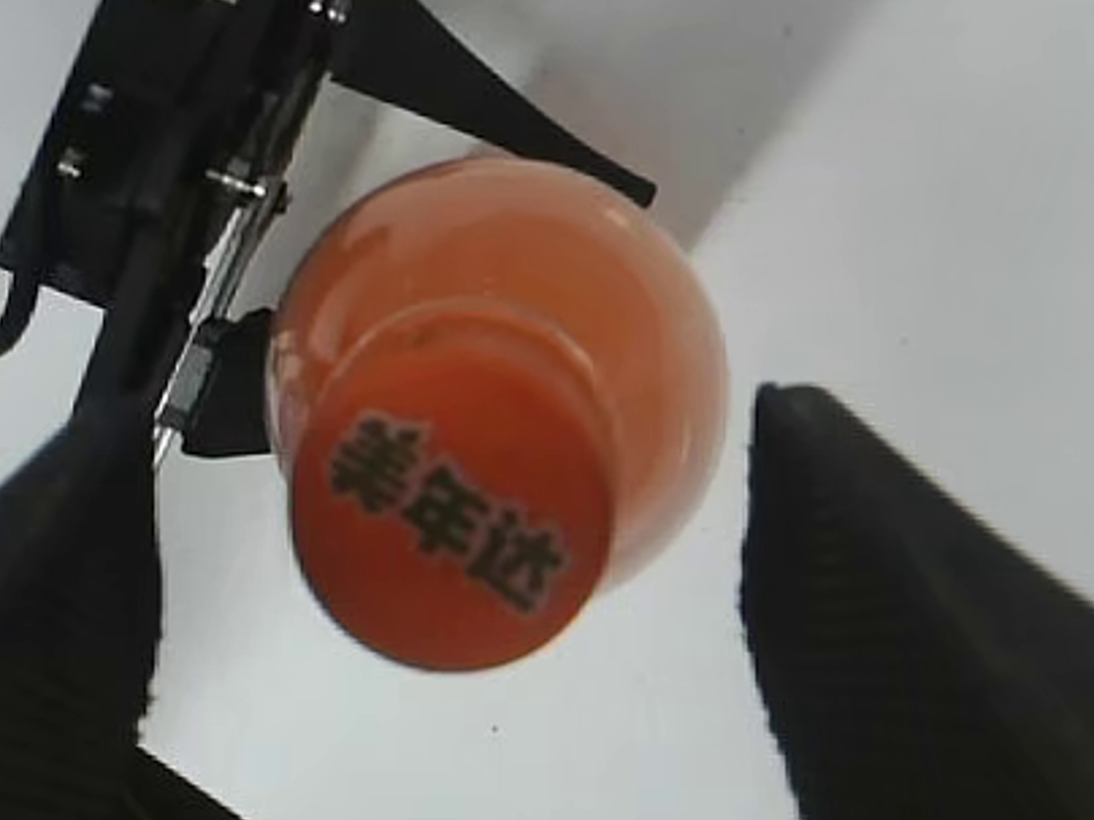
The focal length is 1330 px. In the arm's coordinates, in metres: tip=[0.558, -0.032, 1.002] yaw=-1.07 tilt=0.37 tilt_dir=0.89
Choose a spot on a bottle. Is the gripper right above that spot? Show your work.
Bottle: at (496, 374)
Where the gripper would land: (457, 498)
Gap right in the image ≈ 0.004 m
Gap up in the image ≈ 0.014 m
Image right, in the arm's axes = (cos(yaw), sin(yaw)) = (cos(-1.07), sin(-1.07)) = (0.480, -0.877)
Image up, in the arm's axes = (-sin(yaw), cos(yaw)) = (0.877, 0.480)
Move = gap right · image right + gap up · image up = 0.004 · (0.480, -0.877) + 0.014 · (0.877, 0.480) = (0.014, 0.003) m
New position = tip + move = (0.558, -0.032) + (0.014, 0.003) = (0.572, -0.029) m
Distance to move = √(0.014² + 0.003²) = 0.014 m
Lined up (within 0.02 m)? 0.014 < 0.02, so yes
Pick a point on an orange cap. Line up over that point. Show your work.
Orange cap: at (453, 464)
Where the gripper would land: (457, 498)
Gap right in the image ≈ 0.000 m
Gap up in the image ≈ 0.007 m
Image right, in the arm's axes = (cos(yaw), sin(yaw)) = (cos(-1.07), sin(-1.07)) = (0.480, -0.877)
Image up, in the arm's axes = (-sin(yaw), cos(yaw)) = (0.877, 0.480)
Move = gap right · image right + gap up · image up = 0.000 · (0.480, -0.877) + 0.007 · (0.877, 0.480) = (0.006, 0.003) m
New position = tip + move = (0.558, -0.032) + (0.006, 0.003) = (0.564, -0.029) m
Distance to move = √(0.006² + 0.003²) = 0.007 m
Lined up to begin with (within 0.02 m)? 0.007 < 0.02, so yes
